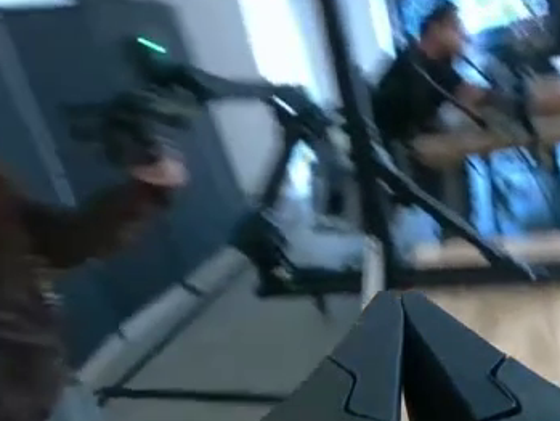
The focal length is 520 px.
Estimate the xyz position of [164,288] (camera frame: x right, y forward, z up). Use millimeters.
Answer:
(-694, 3341, -481)

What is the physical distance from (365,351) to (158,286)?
10.928 ft

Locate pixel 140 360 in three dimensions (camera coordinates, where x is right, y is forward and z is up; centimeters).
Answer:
(-68.5, 271.6, -75.2)

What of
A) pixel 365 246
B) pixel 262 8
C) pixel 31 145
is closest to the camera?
pixel 365 246

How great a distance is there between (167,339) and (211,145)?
1.423 metres

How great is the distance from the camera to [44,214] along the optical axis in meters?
0.764

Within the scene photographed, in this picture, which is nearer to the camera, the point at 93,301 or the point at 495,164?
the point at 495,164

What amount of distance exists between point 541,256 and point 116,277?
2.632 m

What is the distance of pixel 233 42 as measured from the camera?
150.76 inches

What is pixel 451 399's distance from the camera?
0.223 feet

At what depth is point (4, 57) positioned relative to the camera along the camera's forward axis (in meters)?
2.578

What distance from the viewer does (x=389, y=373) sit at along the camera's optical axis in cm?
6.9

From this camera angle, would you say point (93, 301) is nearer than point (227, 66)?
Yes

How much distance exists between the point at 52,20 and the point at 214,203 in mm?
1443

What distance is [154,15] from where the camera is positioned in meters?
3.450

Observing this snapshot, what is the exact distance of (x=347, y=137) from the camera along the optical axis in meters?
0.833

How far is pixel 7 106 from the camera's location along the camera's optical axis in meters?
2.564

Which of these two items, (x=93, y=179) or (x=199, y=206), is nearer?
(x=93, y=179)

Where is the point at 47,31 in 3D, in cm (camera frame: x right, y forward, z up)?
(-112.2, 278.2, 87.4)

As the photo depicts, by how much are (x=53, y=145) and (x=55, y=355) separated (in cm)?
216.8

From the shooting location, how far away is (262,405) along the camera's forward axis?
2.063 meters

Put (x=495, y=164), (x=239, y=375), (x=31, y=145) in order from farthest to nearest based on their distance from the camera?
(x=31, y=145), (x=239, y=375), (x=495, y=164)

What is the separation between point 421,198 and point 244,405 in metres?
1.545
